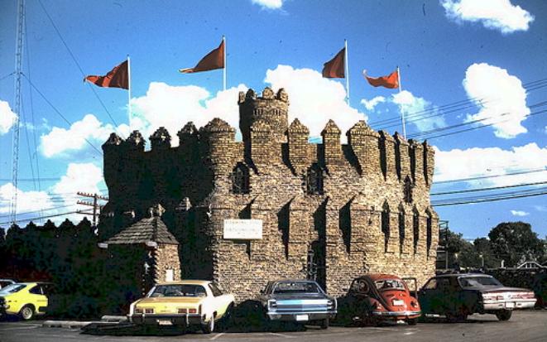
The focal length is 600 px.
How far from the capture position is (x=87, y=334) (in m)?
16.5

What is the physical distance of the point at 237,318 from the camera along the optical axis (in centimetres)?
2205

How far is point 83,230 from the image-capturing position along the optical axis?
91.5 ft

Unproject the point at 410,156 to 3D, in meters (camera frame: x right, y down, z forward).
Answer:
(6.56, -0.67, 28.47)

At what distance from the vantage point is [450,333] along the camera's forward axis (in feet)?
50.8

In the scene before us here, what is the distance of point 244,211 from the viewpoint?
966 inches

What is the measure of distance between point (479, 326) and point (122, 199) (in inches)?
649

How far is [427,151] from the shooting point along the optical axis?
2923 cm

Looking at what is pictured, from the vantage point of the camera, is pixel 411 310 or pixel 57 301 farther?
pixel 57 301

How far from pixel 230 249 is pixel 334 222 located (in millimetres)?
4429

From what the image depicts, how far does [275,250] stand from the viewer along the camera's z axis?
24.3 meters

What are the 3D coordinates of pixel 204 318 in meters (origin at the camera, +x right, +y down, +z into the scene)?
(-1.78, 3.82, 15.44)

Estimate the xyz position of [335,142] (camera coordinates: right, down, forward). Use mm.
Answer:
(2638, -1196, 25328)

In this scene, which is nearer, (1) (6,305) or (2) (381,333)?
(2) (381,333)

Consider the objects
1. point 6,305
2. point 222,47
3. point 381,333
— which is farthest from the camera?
point 222,47

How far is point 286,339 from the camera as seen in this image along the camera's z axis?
14.6m

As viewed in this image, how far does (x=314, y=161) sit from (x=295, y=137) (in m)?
1.34

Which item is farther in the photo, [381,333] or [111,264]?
[111,264]

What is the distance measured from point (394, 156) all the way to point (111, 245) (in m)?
12.9

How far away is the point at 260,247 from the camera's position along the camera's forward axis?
24.1 meters

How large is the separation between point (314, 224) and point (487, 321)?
26.5ft

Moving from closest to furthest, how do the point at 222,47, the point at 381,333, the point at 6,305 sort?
the point at 381,333 < the point at 6,305 < the point at 222,47

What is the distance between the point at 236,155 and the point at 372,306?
972 centimetres
